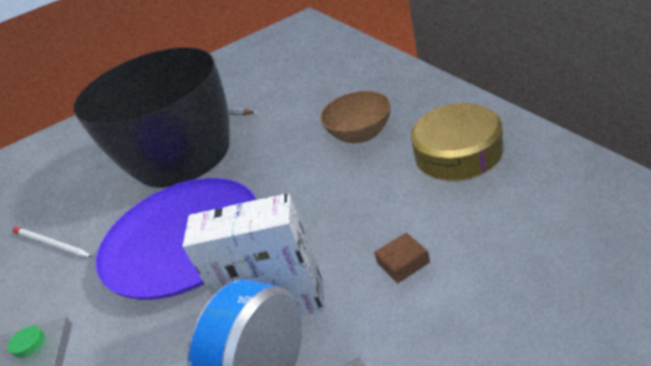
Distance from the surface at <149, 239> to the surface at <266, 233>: 0.215 metres
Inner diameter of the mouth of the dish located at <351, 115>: 0.073 metres
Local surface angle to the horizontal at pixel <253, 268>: 90 deg
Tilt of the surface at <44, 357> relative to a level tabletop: 0 deg
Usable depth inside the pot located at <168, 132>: 0.091 metres
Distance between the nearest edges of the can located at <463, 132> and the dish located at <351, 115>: 0.044 metres
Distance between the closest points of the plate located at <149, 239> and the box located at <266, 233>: 0.023 metres
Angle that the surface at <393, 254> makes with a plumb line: 90 deg
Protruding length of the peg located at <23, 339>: 0.007 metres
